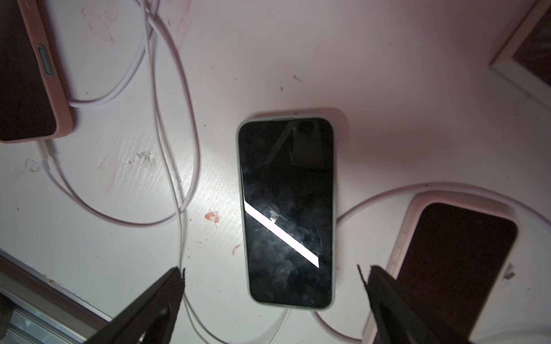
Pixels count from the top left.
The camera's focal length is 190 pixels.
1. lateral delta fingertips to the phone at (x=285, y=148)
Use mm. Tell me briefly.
Approximately 9 mm to the right.
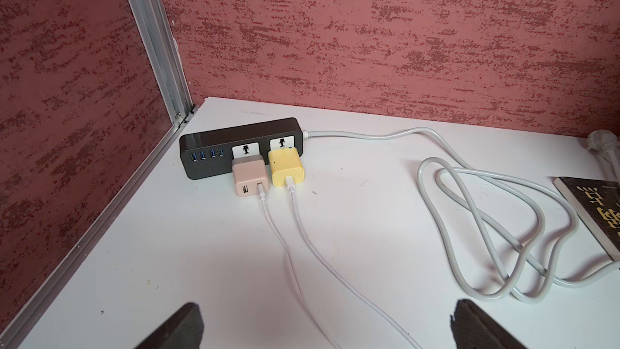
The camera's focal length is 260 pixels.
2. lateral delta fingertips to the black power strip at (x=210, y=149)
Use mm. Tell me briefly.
Approximately 146 mm to the left.
